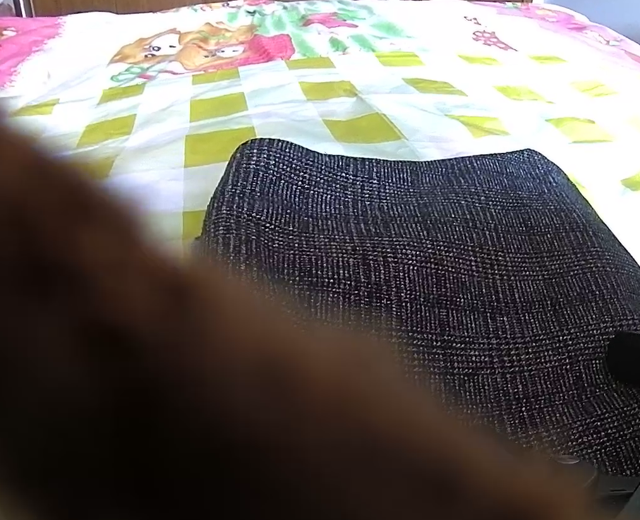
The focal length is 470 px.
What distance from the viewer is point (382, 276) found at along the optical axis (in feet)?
0.568

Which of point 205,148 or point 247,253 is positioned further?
point 205,148

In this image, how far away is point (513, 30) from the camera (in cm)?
71.2

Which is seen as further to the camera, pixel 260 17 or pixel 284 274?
pixel 260 17

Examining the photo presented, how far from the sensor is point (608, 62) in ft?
2.090

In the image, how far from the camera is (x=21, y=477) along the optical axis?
6.0 cm

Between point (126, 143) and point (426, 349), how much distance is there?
1.056 ft

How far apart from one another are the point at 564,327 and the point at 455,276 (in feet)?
0.163

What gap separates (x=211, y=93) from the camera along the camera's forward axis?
45.6 cm

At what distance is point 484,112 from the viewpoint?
0.411 meters

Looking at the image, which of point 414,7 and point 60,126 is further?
point 414,7

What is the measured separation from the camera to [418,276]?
177mm

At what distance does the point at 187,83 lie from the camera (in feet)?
1.635

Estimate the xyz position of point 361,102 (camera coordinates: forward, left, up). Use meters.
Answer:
(0.409, -0.037, 0.142)

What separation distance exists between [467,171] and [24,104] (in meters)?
0.563

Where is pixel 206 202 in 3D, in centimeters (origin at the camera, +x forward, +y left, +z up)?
(27.9, 6.8, 3.5)

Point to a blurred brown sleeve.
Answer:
(122, 356)

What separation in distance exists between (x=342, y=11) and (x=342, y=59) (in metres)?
0.415
